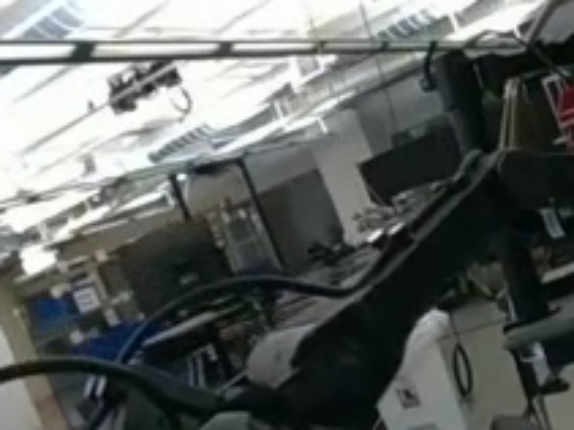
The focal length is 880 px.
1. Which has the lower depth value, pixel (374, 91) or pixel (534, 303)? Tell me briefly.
For pixel (374, 91) versus pixel (534, 303), closer to the camera is pixel (534, 303).
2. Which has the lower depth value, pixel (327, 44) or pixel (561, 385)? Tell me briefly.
For pixel (327, 44) versus pixel (561, 385), closer to the camera is pixel (561, 385).
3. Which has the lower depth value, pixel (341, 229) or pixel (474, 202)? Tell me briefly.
For pixel (341, 229) versus pixel (474, 202), closer to the camera is pixel (474, 202).
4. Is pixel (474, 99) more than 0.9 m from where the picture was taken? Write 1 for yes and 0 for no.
1
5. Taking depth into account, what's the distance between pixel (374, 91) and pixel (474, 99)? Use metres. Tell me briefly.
The vector from pixel (374, 91) to pixel (474, 99) has a length of 4.35 m.
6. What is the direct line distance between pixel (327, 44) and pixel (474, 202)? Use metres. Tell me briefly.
The distance from pixel (327, 44) to pixel (474, 202) is 5.07 m.
